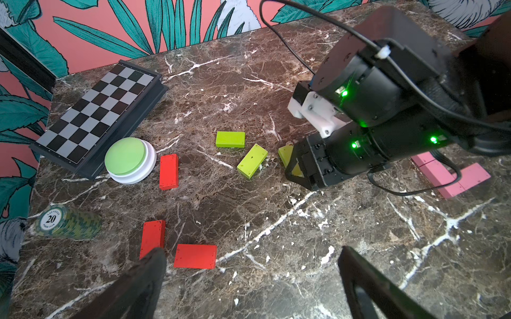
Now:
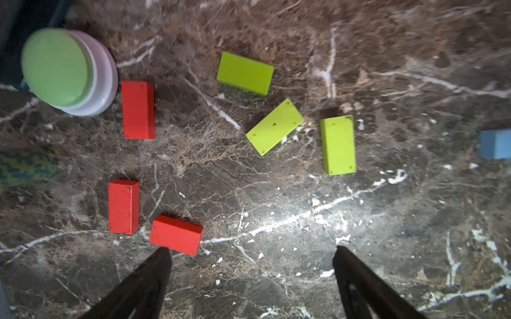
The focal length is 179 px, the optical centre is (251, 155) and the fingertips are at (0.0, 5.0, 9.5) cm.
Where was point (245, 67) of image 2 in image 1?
[230, 134]
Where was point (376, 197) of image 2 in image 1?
[330, 187]
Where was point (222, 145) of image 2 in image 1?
[223, 180]
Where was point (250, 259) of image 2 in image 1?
[260, 265]
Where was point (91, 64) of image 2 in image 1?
[146, 148]
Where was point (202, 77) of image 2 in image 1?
[207, 147]
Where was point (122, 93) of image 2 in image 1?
[160, 163]
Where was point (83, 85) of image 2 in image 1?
[140, 158]
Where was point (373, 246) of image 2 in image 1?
[346, 223]
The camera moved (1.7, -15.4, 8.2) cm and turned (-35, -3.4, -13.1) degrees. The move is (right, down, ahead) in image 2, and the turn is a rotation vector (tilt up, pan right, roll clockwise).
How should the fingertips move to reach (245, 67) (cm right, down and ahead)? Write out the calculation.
Same point in image 1: (230, 134)
Lens distortion: small
With the camera's turn undone = (230, 134) rotated by (35, 3.4, 13.1) degrees = (258, -8)
Parallax in y = -8 - 67 = -75 px
Pixels from centre = -8 - 155 = -163 px
Depth = (focal length · move down - pixels from centre · move ahead) / parallax = (179 · (-15.4) - (-163) · 8.2) / (-75) = (-2756.6 - (-1336.6)) / (-75) = -1420 / (-75) = 18.9 cm
Right of the camera ≈ -0.6 cm
Down from the camera ≈ -8.7 cm
Offset = (right, down, depth) - fingertips = (-0.6, -8.7, 18.9) - (0.0, 5.0, 9.5) = (-0.6, -13.7, 9.4) cm
Between the fingers? no
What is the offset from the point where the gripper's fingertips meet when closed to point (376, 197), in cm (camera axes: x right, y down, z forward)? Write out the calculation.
Same point in image 1: (330, 187)
Lens distortion: small
With the camera's turn undone = (330, 187) rotated by (35, 3.4, 13.1) degrees = (351, 94)
Parallax in y = 94 - 197 = -103 px
Pixels from centre = 94 - 155 = -61 px
Depth = (focal length · move down - pixels from centre · move ahead) / parallax = (179 · (-15.4) - (-61) · 8.2) / (-103) = (-2756.6 - (-500.2)) / (-103) = -2256.4 / (-103) = 21.9 cm
Right of the camera ≈ 15.4 cm
Down from the camera ≈ 4.9 cm
Offset = (right, down, depth) - fingertips = (15.4, 4.9, 21.9) - (0.0, 5.0, 9.5) = (15.4, -0.1, 12.4) cm
Between the fingers? no
